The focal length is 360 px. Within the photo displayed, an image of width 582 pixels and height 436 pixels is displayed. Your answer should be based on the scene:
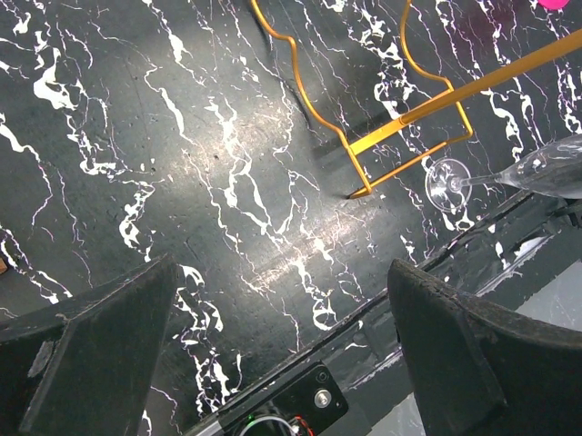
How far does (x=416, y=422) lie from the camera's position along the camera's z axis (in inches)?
17.17

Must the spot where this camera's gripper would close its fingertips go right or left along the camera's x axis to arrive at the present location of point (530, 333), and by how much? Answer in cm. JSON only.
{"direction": "right", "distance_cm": 5.2}

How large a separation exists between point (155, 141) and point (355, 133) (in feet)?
0.72

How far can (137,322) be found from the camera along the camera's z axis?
0.367 ft

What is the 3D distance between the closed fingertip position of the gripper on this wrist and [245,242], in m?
0.23

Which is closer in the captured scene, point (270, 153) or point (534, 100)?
point (270, 153)

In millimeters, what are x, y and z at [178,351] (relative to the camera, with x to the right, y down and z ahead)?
(-108, 134, 362)

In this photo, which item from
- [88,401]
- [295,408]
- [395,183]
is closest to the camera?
[88,401]

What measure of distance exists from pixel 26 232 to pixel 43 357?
12.63 inches

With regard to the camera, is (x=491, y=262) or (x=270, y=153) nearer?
(x=270, y=153)

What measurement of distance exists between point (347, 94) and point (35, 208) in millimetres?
342

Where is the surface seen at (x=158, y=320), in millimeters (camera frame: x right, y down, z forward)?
(-46, 36, 129)

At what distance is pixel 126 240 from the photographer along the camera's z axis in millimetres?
349

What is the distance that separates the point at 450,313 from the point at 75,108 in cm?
36.8

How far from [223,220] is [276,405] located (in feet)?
0.69

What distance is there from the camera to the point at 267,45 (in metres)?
0.38

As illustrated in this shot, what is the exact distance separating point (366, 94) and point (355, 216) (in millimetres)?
143

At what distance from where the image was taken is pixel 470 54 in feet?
1.49

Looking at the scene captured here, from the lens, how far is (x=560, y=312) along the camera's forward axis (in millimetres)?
496

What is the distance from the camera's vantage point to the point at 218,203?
372 millimetres

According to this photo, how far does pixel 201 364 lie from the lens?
0.37 m

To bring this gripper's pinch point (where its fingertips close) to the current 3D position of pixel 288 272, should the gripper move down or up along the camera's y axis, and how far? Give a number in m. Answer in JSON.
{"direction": "down", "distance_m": 0.038}

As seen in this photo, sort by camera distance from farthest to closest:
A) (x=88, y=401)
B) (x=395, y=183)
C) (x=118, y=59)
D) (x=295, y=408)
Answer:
(x=395, y=183) > (x=295, y=408) > (x=118, y=59) > (x=88, y=401)

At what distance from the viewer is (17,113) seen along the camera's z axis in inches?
12.74

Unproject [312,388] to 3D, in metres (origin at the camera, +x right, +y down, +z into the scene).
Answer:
(0.031, 0.189, 0.399)

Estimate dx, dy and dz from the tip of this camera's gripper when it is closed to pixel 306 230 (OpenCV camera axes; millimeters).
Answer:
(27, -8, 248)

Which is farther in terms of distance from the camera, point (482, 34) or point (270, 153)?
point (482, 34)
